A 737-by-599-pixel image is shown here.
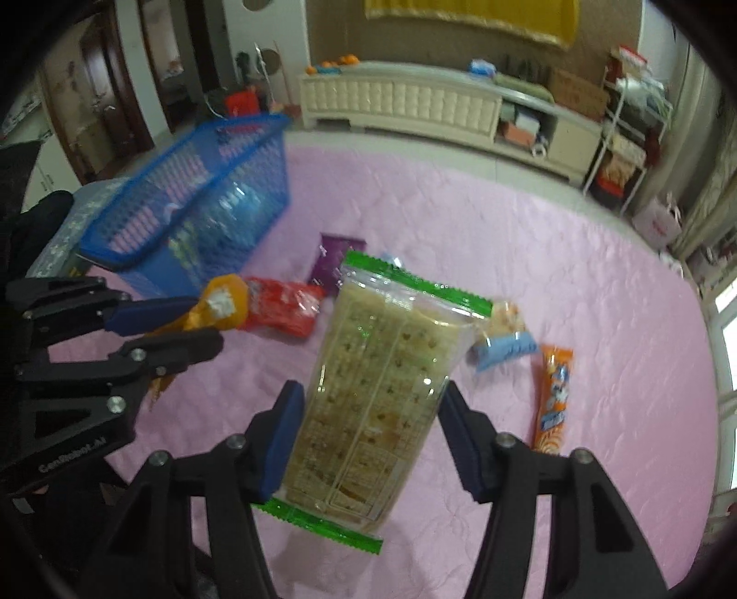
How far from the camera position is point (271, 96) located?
58.80 inches

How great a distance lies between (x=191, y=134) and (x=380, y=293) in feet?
1.228

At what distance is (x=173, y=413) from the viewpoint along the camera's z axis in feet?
0.686

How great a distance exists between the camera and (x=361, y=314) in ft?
0.338

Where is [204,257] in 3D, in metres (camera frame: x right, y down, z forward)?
(-0.140, -0.047, 0.205)

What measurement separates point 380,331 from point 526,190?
135.7 centimetres

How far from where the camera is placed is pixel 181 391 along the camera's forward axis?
22.0cm

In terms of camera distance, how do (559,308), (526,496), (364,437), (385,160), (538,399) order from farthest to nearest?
(385,160)
(559,308)
(538,399)
(364,437)
(526,496)

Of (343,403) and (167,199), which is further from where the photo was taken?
(167,199)

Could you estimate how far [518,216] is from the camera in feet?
1.102

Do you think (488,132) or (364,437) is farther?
(488,132)

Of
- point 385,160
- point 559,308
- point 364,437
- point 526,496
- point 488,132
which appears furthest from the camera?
point 488,132

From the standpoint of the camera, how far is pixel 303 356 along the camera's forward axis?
0.239 m

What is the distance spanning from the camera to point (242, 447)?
0.062 metres

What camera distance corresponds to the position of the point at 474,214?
0.334 m

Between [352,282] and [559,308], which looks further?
[559,308]

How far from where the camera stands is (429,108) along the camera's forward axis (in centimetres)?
114.7

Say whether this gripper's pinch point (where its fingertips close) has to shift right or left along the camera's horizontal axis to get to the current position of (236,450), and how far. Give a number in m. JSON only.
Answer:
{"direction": "left", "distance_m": 0.036}

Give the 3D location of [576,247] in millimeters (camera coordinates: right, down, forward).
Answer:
(289, -92, 309)

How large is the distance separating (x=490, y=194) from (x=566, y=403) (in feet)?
0.990

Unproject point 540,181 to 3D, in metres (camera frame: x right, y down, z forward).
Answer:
(0.866, -0.670, 1.134)

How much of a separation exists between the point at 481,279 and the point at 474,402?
13.1cm

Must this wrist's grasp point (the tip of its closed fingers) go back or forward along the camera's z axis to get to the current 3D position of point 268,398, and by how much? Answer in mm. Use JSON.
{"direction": "forward", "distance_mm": 90}

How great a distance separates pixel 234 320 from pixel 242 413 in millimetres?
118

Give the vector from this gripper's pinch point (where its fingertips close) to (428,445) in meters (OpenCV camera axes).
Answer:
(0.044, 0.065, 0.068)

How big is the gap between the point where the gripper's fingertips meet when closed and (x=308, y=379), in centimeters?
11.4

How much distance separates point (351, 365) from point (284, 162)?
0.877 feet
